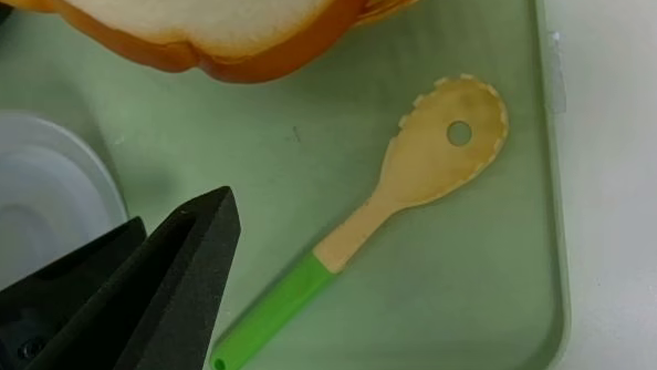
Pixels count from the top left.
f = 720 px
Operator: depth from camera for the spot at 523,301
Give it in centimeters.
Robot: Maybe 27.8 centimeters.
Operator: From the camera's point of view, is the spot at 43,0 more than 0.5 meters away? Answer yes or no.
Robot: no
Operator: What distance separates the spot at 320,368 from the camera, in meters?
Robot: It's about 0.314 meters away.
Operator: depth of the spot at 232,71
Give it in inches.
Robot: 8.9 inches or so.
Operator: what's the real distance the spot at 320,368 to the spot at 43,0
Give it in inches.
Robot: 6.9 inches or so.
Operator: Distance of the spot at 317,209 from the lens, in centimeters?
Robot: It's roughly 30.9 centimeters from the lens.
